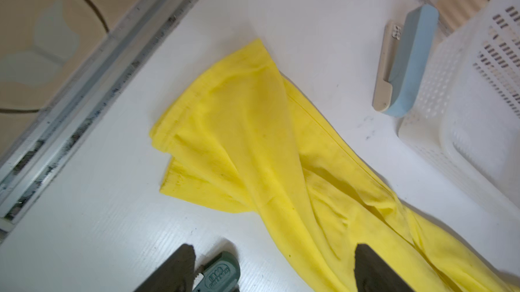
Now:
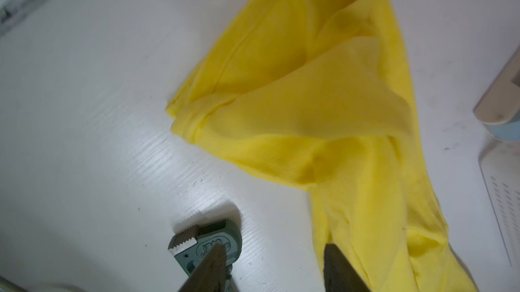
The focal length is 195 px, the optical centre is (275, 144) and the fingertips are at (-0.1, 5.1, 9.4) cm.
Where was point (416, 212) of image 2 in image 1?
[364, 192]
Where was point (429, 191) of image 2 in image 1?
[369, 172]
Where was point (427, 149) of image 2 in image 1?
[353, 144]
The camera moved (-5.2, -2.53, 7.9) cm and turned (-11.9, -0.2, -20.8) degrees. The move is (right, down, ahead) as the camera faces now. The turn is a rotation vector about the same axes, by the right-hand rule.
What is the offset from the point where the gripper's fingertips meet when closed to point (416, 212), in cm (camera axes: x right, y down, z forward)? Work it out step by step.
Same point in image 1: (364, 192)
Lens distortion: small
With the camera's turn undone = (364, 192) rotated by (11.9, 0.2, 20.8) degrees = (346, 179)
Disparity in x = 346 − 416 = -70 px
Pixels from centre = 346 − 275 = 71 px
Depth = (focal length × move right − pixels from centre × move ahead) ÷ disparity = (195 × (-5.2) − 71 × 7.9) ÷ (-70) = (-1014 − 560.9) ÷ (-70) = -1574.9 ÷ (-70) = 22.5 cm
Right of the camera ≈ 16.3 cm
Down from the camera ≈ 7.4 cm
From the fingertips = (right, down, depth) − fingertips = (16.3, 7.4, 22.5) − (-0.1, 5.1, 9.4) = (16.4, 2.3, 13.1) cm
Would closing now pinch that exact spot? no
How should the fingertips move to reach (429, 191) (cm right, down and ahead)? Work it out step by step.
Same point in image 1: (369, 172)
Lens distortion: small
With the camera's turn undone = (369, 172) rotated by (11.9, 0.2, 20.8) degrees = (359, 163)
Disparity in x = 359 − 429 = -70 px
Pixels from centre = 359 − 275 = 84 px
Depth = (focal length × move right − pixels from centre × move ahead) ÷ disparity = (195 × (-5.2) − 84 × 7.9) ÷ (-70) = (-1014 − 663.6) ÷ (-70) = -1677.6 ÷ (-70) = 24.0 cm
Right of the camera ≈ 19.0 cm
Down from the camera ≈ 5.4 cm
From the fingertips = (right, down, depth) − fingertips = (19.0, 5.4, 24.0) − (-0.1, 5.1, 9.4) = (19.1, 0.3, 14.6) cm
Would closing now pinch that exact spot? no
